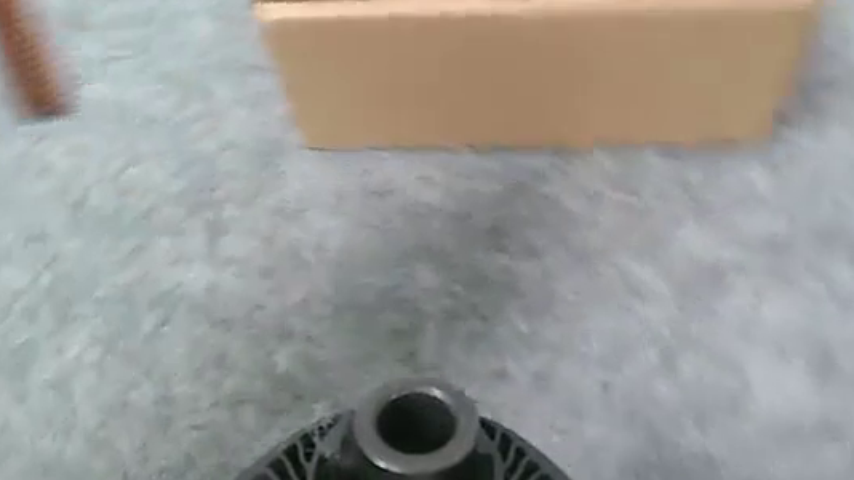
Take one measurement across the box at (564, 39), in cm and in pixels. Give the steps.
True size ≈ 18.9 cm
Opposite edges: (264, 39), (811, 39)
Size in the image = 811 - 264 = 547 px
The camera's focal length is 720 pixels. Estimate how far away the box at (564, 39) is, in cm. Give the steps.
Distance from the camera = focal length · true size / size in the image = 720 · 18.9 / 547 = 24.9 cm
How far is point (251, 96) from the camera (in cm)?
32.4
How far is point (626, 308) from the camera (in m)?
0.26
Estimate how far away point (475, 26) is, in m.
0.25
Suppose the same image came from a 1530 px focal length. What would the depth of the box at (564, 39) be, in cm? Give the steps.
Distance from the camera = focal length · true size / size in the image = 1530 · 18.9 / 547 = 52.9 cm
